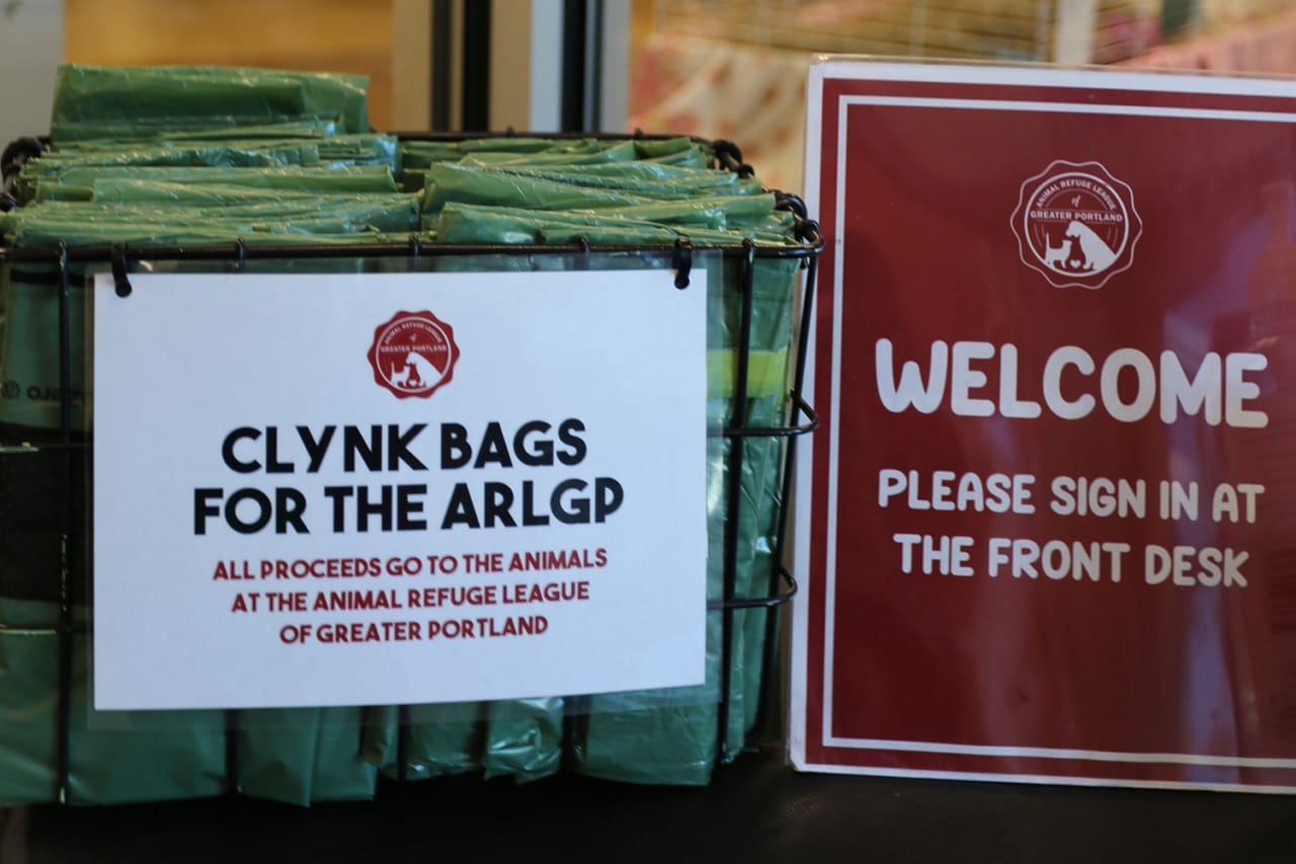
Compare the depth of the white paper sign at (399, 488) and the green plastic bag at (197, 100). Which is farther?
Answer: The green plastic bag.
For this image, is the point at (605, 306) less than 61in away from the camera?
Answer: Yes.
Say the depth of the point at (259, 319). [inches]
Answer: Approx. 28.7in.
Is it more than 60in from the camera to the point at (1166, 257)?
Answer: No.
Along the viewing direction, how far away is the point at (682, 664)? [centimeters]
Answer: Approx. 76.4cm.
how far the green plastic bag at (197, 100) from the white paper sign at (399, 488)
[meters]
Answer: Approx. 0.272m.
